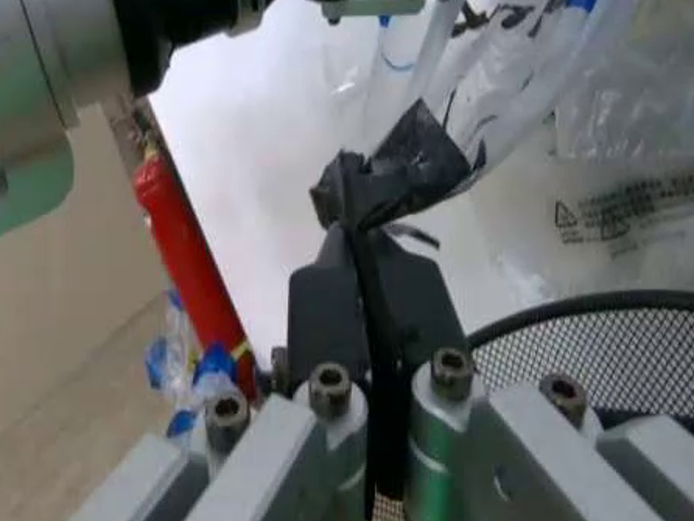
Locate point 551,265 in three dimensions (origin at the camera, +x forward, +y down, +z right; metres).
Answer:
(0.412, 0.002, 0.158)

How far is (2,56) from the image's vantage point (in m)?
0.16

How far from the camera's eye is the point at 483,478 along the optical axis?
84mm

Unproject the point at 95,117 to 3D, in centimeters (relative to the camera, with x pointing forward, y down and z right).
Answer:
(200.7, -44.8, -105.3)

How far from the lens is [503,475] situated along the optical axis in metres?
0.08

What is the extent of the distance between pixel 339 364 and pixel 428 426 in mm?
18

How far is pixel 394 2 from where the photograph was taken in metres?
0.22

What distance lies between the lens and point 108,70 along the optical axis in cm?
18.4

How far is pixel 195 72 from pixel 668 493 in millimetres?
769

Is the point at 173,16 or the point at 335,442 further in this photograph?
the point at 173,16

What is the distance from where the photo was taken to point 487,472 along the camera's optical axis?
8.3 cm

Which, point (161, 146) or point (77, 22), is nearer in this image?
point (77, 22)

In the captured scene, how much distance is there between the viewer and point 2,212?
0.19 m

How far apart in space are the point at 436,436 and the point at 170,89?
0.82m

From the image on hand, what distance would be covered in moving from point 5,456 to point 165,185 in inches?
49.85

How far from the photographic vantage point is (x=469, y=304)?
0.60 m

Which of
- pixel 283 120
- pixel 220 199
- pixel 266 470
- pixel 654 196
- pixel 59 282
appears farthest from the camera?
pixel 59 282
